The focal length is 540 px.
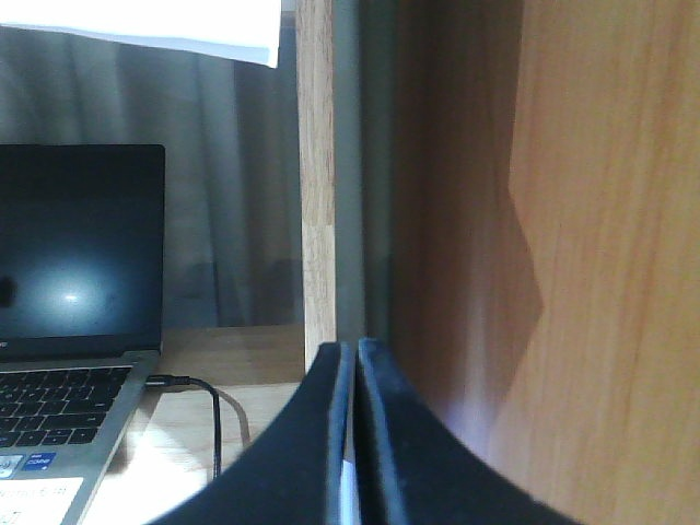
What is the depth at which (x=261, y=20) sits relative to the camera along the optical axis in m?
0.21

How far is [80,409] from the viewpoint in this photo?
0.45m

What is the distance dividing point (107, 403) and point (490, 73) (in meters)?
0.40

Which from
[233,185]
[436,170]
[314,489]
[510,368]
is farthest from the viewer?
[233,185]

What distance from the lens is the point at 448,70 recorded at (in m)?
0.47

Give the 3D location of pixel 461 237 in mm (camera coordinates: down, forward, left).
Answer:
(-6, 454, -93)

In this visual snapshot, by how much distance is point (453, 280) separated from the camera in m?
0.49

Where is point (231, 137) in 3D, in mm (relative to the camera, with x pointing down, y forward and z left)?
(-128, 642, 142)

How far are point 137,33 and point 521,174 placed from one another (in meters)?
0.24

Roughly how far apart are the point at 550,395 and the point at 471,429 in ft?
0.54

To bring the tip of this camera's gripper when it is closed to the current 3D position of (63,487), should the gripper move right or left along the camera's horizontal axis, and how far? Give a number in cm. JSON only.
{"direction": "left", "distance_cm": 19.2}

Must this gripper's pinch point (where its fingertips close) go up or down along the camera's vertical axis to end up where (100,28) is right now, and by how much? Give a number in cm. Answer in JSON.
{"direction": "up", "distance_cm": 10.7}

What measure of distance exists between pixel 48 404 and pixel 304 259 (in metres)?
0.30

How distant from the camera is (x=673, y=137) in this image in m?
0.22

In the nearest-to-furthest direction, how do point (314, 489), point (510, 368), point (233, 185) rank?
1. point (314, 489)
2. point (510, 368)
3. point (233, 185)

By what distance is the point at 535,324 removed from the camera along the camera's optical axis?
0.34m

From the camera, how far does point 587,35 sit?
276mm

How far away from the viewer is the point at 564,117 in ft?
0.99

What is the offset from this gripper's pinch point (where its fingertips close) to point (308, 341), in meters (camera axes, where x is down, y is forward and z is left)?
(0.026, 0.194, 0.024)

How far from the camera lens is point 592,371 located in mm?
289

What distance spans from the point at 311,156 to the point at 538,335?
0.18m

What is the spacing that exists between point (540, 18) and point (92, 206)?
1.477 feet

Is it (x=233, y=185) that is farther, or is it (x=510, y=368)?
(x=233, y=185)

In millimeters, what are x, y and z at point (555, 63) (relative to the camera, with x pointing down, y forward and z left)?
(-102, 308, -115)

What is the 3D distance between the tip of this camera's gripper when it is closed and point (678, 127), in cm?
18.3

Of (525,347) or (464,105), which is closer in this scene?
(525,347)

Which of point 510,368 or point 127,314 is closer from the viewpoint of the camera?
point 510,368
